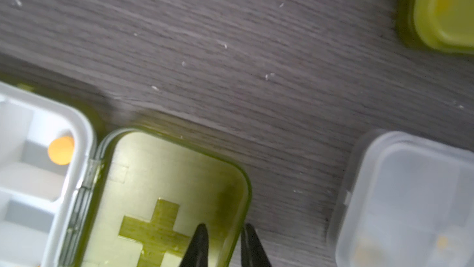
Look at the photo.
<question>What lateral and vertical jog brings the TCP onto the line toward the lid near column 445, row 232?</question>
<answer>92 mm right and 1 mm up, roughly.</answer>
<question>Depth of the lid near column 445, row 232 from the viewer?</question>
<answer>I'd say 94 mm.</answer>
